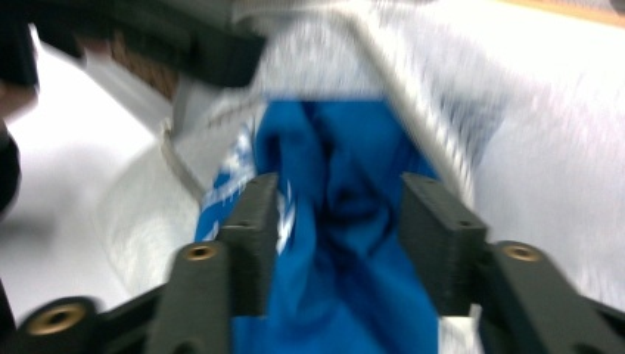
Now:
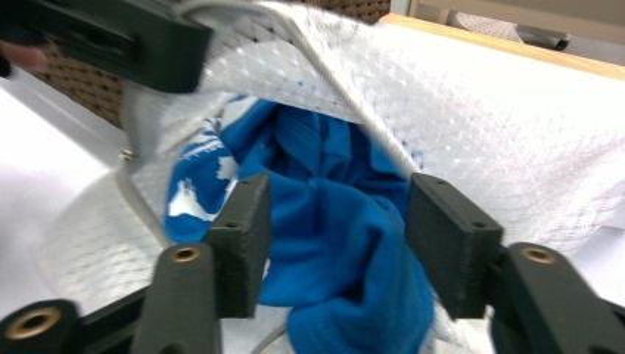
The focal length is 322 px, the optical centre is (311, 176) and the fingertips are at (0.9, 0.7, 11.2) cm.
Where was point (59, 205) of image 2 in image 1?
[113, 170]
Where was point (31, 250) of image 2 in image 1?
[89, 210]
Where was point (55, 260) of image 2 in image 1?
[107, 221]
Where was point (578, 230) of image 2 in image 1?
out of view
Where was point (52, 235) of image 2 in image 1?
[105, 199]
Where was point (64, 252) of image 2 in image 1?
[114, 215]
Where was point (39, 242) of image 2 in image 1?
[95, 204]
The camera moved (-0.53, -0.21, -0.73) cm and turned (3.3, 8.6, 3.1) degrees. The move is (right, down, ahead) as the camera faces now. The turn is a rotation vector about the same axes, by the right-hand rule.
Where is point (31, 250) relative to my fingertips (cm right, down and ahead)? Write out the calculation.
Same point in image 1: (89, 210)
Lens distortion: small
Without the rotation = (89, 210) rotated by (-3.3, -8.6, -3.1) degrees = (9, 250)
Shift in x = 9 - 31 = -22 px
Pixels from centre = 9 - 311 = -302 px
Depth = (focal length * move right - pixels from centre * move ahead) / shift = (322 * (-0.53) - (-302) * (-0.73)) / (-22) = (-170.66 - 220.46) / (-22) = -391.12 / (-22) = 17.8 cm
Right of the camera: about -15.7 cm
Down from the camera: about 4.1 cm
Offset = (right, down, depth) - fingertips = (-15.7, 4.1, 17.8) - (0.9, 0.7, 11.2) = (-16.6, 3.4, 6.6) cm
Between the fingers? no
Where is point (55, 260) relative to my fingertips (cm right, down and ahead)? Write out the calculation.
Same point in image 1: (107, 221)
Lens distortion: small
Without the rotation = (107, 221) rotated by (-3.3, -8.6, -3.1) degrees = (32, 261)
Shift in x = 32 - 55 = -23 px
Pixels from centre = 32 - 311 = -279 px
Depth = (focal length * move right - pixels from centre * move ahead) / shift = (322 * (-0.53) - (-279) * (-0.73)) / (-23) = (-170.66 - 203.67) / (-23) = -374.33 / (-23) = 16.3 cm
Right of the camera: about -13.2 cm
Down from the camera: about 4.3 cm
Offset = (right, down, depth) - fingertips = (-13.2, 4.3, 16.3) - (0.9, 0.7, 11.2) = (-14.1, 3.6, 5.1) cm
Between the fingers? no
